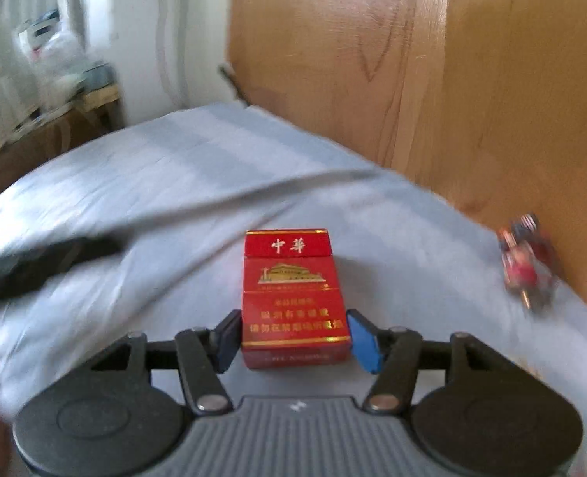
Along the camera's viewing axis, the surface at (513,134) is 7.3 in out.
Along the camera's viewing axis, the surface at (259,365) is 5.0 in out.
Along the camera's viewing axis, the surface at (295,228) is 8.9 in out.
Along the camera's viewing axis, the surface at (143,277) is 7.0 in out.
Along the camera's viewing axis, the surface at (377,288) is 7.2 in out.
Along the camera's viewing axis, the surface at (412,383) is 2.3 in out.
